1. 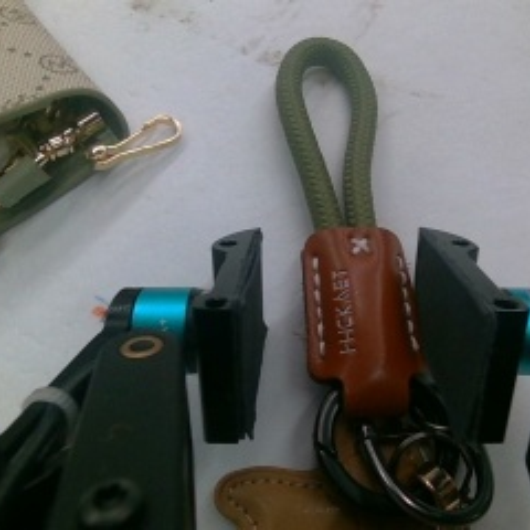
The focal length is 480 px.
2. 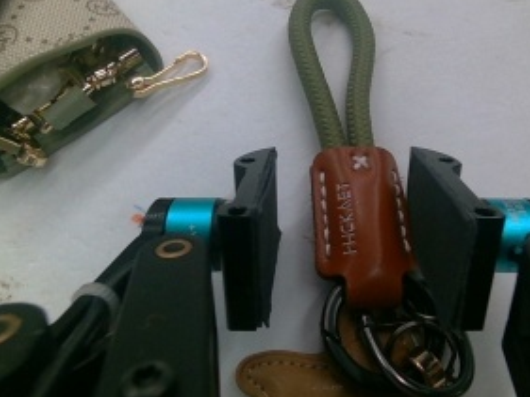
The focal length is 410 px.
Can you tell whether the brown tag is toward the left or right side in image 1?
Right
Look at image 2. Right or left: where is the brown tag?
Right
